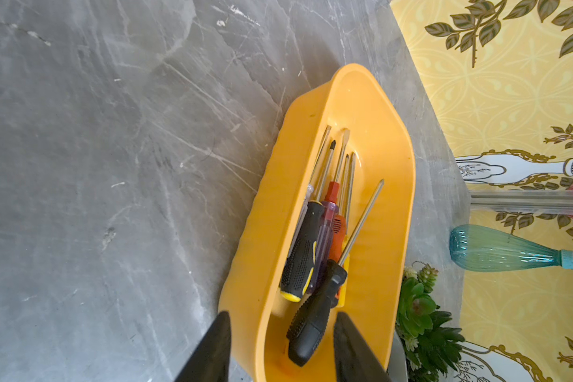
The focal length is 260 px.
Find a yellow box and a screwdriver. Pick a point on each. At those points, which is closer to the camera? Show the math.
Yellow box: pixel (351, 103), depth ≈ 27.2 cm
Screwdriver: pixel (306, 330), depth ≈ 22.3 cm
Comparison: 22.3 < 27.2
Answer: screwdriver
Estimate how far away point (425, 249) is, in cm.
48.8
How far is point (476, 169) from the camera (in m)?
0.704
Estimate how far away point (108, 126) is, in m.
0.153
